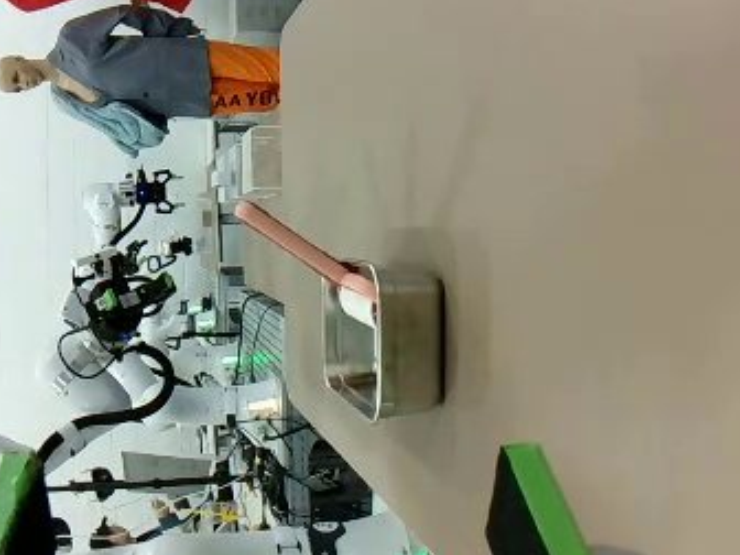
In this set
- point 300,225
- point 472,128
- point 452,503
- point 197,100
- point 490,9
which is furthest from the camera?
point 197,100

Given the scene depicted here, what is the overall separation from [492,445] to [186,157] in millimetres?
4271

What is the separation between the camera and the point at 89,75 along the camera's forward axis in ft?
10.491

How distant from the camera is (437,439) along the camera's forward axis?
0.642 meters

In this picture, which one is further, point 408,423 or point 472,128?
point 408,423

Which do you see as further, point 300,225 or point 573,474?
point 300,225

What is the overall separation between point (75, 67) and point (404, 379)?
119.83 inches

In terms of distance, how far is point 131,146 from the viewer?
3.374m

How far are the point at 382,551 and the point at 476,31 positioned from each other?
79.3 centimetres

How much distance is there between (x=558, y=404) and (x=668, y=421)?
0.105 m

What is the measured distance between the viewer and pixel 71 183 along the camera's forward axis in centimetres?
414.8

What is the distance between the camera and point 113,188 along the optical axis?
259.5 cm

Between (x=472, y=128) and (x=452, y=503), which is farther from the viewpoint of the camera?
(x=452, y=503)

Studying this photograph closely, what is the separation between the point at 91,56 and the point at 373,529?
8.895ft

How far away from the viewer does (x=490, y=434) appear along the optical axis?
54.3 centimetres

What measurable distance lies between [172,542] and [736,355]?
89.8 cm

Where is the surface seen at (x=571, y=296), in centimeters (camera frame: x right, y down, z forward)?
(11.4, 1.1, 44.1)

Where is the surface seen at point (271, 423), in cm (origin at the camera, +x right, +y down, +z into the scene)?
(-27.0, 41.2, 220.0)

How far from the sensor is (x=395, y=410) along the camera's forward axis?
60.7 centimetres

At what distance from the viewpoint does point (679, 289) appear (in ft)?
1.136

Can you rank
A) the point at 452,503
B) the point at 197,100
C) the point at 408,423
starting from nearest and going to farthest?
the point at 452,503 < the point at 408,423 < the point at 197,100

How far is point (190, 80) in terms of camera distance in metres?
3.347

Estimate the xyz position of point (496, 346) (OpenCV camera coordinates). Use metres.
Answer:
(0.086, 0.047, 0.535)
